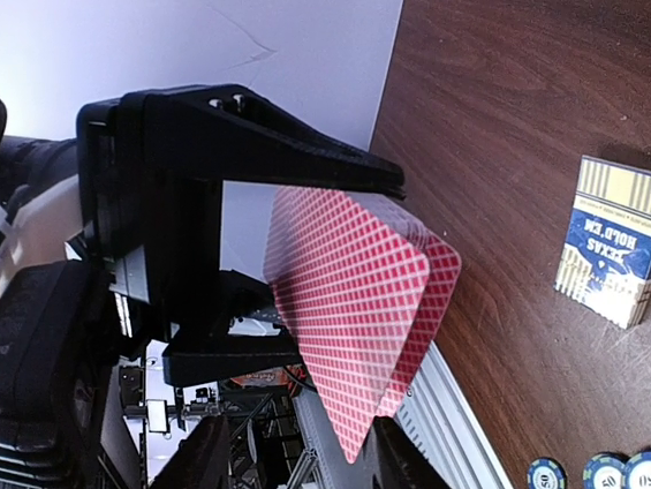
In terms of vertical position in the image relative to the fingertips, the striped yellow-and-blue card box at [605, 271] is further up.
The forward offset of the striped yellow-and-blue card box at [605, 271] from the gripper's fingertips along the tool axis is 93 millimeters.
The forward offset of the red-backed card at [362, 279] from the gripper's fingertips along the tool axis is 25 millimeters.
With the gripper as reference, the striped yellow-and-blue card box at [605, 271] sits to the right.
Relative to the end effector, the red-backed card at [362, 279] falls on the right.
